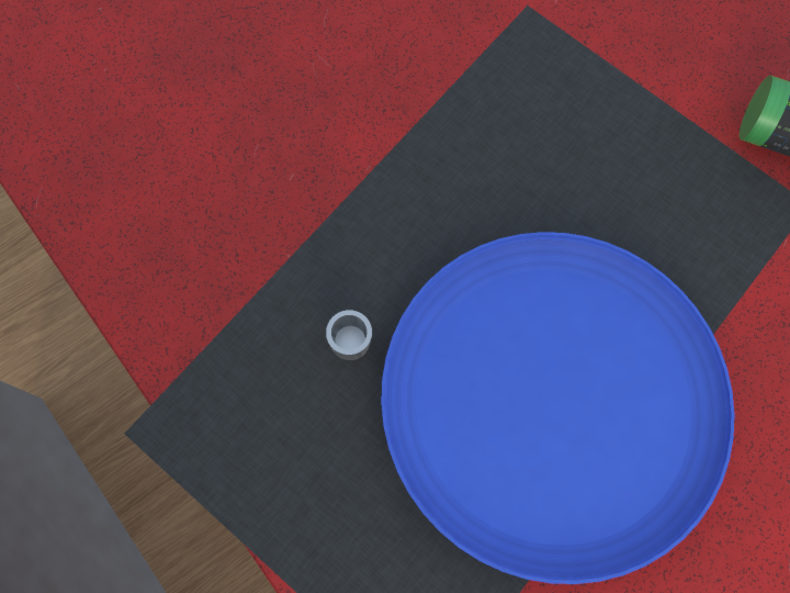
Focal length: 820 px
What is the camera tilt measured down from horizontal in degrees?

73°

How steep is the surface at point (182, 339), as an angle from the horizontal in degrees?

0°

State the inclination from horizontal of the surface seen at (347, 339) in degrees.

0°

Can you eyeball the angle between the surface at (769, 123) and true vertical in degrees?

37°

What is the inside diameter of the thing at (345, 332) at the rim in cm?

3 cm

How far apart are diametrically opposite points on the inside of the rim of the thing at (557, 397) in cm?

25 cm

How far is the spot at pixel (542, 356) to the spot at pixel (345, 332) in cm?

15 cm

